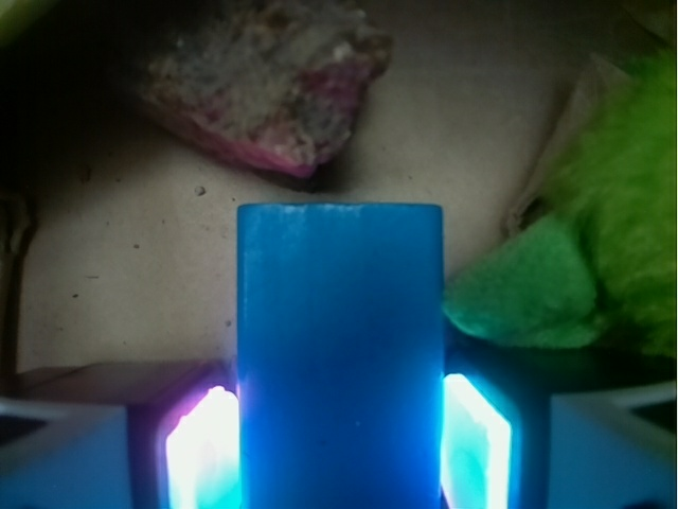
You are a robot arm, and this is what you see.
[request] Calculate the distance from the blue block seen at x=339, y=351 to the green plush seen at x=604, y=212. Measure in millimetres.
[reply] 41 mm
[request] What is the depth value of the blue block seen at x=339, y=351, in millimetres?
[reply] 52 mm
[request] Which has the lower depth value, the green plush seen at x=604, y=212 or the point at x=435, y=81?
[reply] the green plush seen at x=604, y=212
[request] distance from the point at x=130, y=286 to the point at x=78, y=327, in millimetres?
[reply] 12 mm
